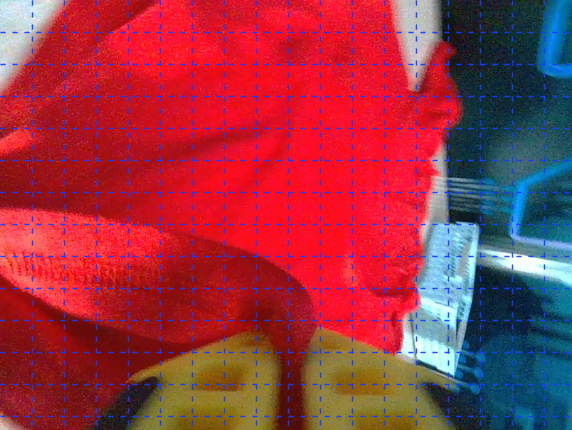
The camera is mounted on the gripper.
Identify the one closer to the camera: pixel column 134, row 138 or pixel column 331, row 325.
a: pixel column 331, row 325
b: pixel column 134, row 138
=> b
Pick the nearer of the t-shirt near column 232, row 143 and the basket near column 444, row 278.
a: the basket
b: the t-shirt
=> b
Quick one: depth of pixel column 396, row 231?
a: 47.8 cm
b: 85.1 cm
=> a
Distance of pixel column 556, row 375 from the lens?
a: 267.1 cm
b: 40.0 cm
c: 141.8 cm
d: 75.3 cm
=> d
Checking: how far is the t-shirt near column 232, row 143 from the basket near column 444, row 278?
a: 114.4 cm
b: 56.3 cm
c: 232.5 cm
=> b
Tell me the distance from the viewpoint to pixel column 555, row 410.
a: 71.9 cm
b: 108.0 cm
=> a
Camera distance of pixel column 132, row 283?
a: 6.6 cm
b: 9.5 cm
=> b
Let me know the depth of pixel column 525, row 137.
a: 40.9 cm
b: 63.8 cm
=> b
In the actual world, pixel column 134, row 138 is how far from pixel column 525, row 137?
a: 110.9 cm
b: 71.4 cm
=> b
